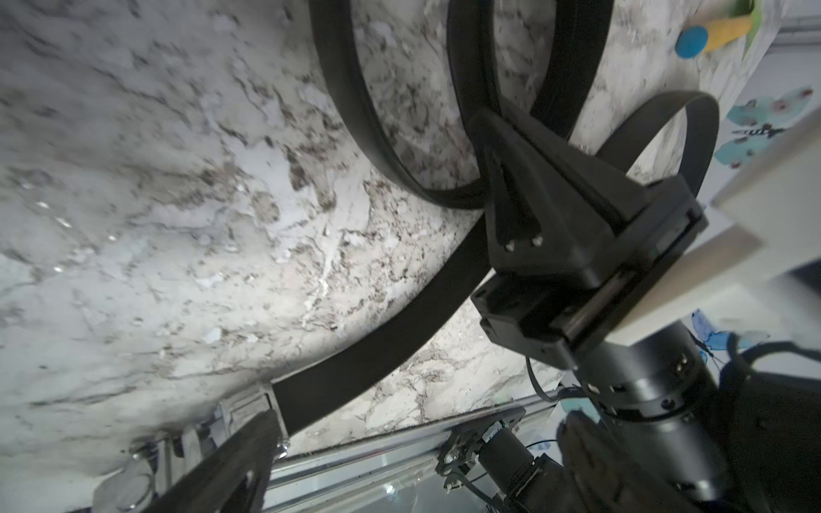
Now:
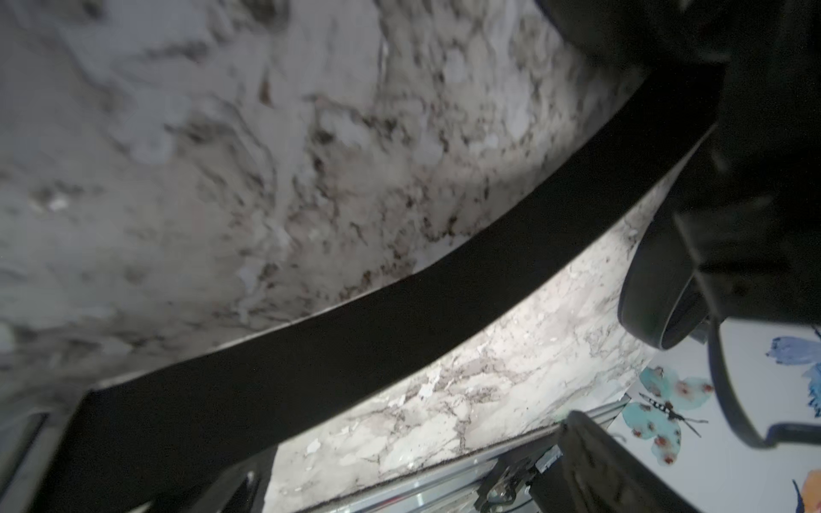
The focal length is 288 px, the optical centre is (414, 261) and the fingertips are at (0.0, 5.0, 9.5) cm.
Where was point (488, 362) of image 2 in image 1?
[435, 352]
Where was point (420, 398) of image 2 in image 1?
[391, 375]
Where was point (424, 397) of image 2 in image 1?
[394, 374]
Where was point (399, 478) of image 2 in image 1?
[378, 436]
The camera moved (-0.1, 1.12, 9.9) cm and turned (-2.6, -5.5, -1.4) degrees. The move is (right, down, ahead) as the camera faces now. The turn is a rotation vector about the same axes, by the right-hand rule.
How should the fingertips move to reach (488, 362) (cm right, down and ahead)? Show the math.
In image 1: (435, 352)
Lens distortion: small
Corrected for the turn = (435, 352) rotated by (2.6, 5.5, 1.4) degrees = (461, 340)
Parallax in x = 461 − 488 = -27 px
Pixels from centre = 461 − 414 = 47 px
Depth = (focal length × move right − pixels from centre × move ahead) ÷ parallax = (288 × (-0.1) − 47 × 9.9) ÷ (-27) = (-28.8 − 465.3) ÷ (-27) = -494.1 ÷ (-27) = 18.3 cm
Right of the camera ≈ 4.7 cm
Down from the camera ≈ 6.0 cm
Offset = (right, down, depth) − fingertips = (4.7, 6.0, 18.3) − (0.0, 5.0, 9.5) = (4.7, 1.0, 8.8) cm
Between the fingers? no
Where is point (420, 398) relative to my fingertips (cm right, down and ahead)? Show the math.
In image 1: (391, 375)
Lens distortion: small, but non-square pixels can throw off triangulation
Depth by eye ≈ 15.7 cm
Right of the camera ≈ 0.3 cm
Down from the camera ≈ 7.0 cm
Offset = (right, down, depth) − fingertips = (0.3, 7.0, 15.7) − (0.0, 5.0, 9.5) = (0.3, 2.0, 6.2) cm
Between the fingers? no
